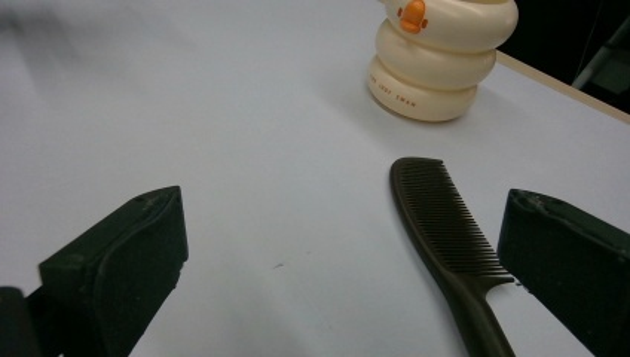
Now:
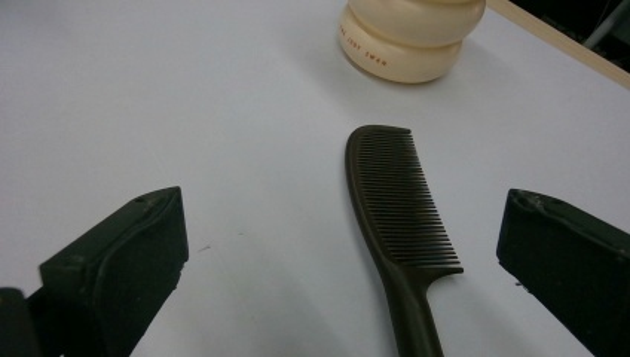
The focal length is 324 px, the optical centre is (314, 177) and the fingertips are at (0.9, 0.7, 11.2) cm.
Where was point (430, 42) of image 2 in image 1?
[450, 85]
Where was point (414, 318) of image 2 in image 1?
[481, 320]
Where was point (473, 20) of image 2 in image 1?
[486, 68]
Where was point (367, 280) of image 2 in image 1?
[428, 291]
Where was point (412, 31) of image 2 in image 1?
[435, 77]
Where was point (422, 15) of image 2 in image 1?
[443, 63]
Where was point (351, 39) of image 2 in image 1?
[382, 85]
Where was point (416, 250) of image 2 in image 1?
[469, 262]
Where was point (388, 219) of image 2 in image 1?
[439, 236]
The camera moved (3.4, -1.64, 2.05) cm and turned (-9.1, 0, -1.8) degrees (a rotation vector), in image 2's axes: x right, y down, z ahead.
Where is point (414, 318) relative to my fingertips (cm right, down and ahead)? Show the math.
In image 1: (481, 320)
Lens distortion: small
Corrected for the turn = (481, 320) rotated by (9.1, 0, 1.8) degrees = (468, 267)
Shift in x = 468 - 414 = 54 px
Pixels from centre = 468 - 314 = 154 px
Depth = (focal length × move right - pixels from centre × move ahead) / shift = (324 × 3.4 - 154 × 2.05) / 54 = (1101.6 - 315.7) / 54 = 785.9 / 54 = 14.6 cm
Right of the camera = (x - centre x) × depth / focal length = (414 - 314) × 14.6 / 324 = 4.5 cm
Down from the camera = (y - centre y) × depth / focal length = (318 - 177) × 14.6 / 324 = 6.4 cm
Offset = (right, down, depth) - fingertips = (4.5, 6.4, 14.6) - (0.9, 0.7, 11.2) = (3.6, 5.7, 3.4) cm
If I closed now, would that point be between the fingertips? no
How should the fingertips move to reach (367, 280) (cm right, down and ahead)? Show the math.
In image 1: (428, 291)
Lens distortion: small
Corrected for the turn = (428, 291) rotated by (9.1, 0, 1.8) degrees = (421, 239)
Shift in x = 421 - 367 = 54 px
Pixels from centre = 421 - 314 = 107 px
Depth = (focal length × move right - pixels from centre × move ahead) / shift = (324 × 3.4 - 107 × 2.05) / 54 = (1101.6 - 219.35) / 54 = 882.25 / 54 = 16.3 cm
Right of the camera = (x - centre x) × depth / focal length = (367 - 314) × 16.3 / 324 = 2.7 cm
Down from the camera = (y - centre y) × depth / focal length = (280 - 177) × 16.3 / 324 = 5.2 cm
Offset = (right, down, depth) - fingertips = (2.7, 5.2, 16.3) - (0.9, 0.7, 11.2) = (1.8, 4.5, 5.1) cm
If I closed now, would that point be between the fingertips? no
